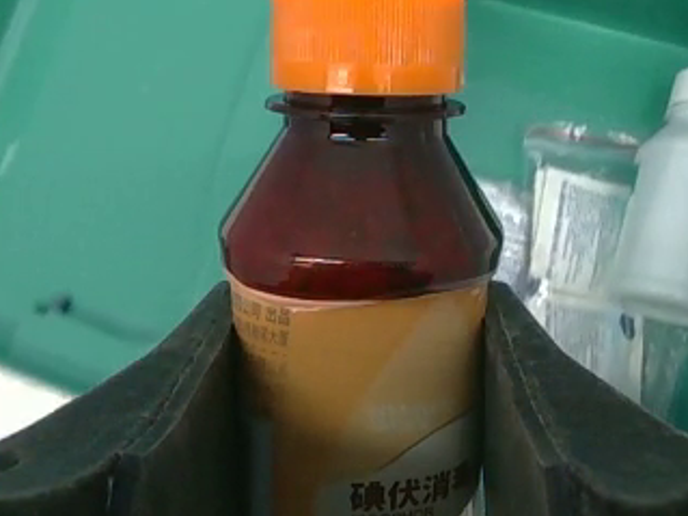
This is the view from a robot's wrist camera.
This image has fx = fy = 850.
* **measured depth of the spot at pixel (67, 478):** 3 inches.
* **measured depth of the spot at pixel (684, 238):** 12 inches.
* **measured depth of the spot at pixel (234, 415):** 5 inches.
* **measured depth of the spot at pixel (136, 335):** 12 inches.
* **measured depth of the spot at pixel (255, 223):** 5 inches.
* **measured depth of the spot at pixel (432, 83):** 5 inches.
